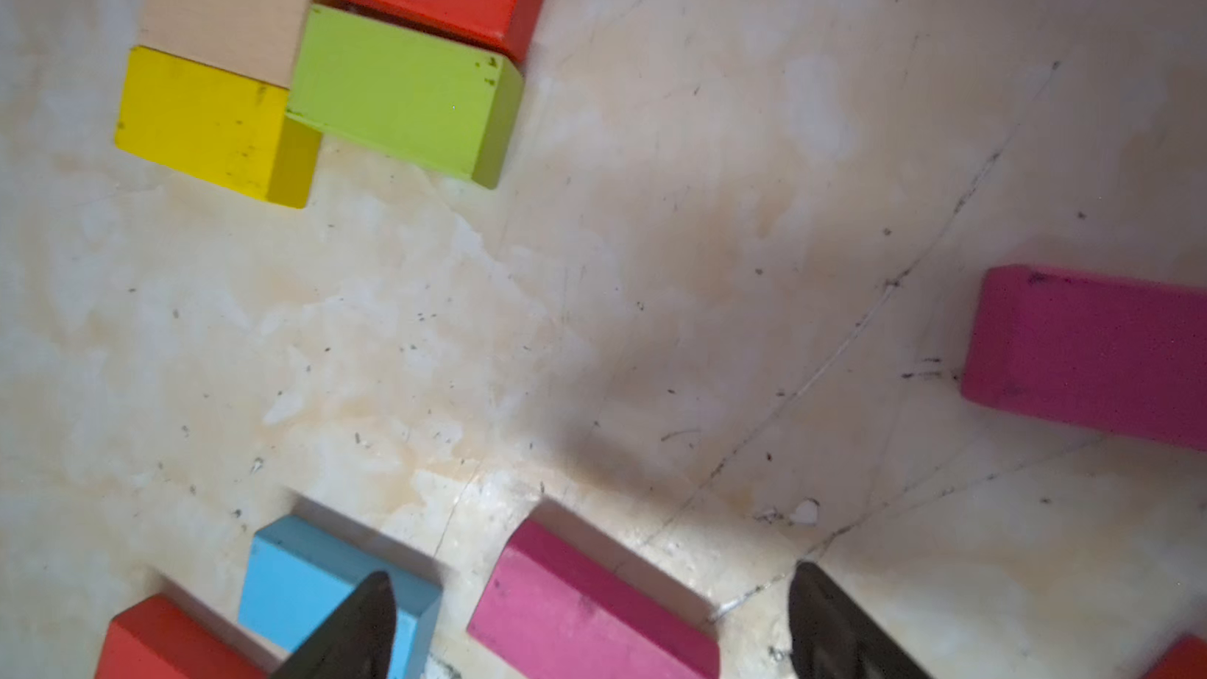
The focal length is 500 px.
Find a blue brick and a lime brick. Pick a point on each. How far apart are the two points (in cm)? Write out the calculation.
Blue brick: pixel (306, 571), depth: about 14.4 cm
Lime brick: pixel (399, 90), depth: about 13.1 cm
Difference across the image: about 12.9 cm
Depth difference = 14.4 - 13.1 = 1.3 cm
Distance = sqrt(difference across the image^2 + depth difference^2) = sqrt(12.9^2 + 1.3^2) = 13.0 cm
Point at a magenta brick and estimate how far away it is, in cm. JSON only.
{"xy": [1125, 357], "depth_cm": 9.5}
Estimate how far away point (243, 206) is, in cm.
16.1
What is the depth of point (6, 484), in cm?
19.2
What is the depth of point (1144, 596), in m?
0.109
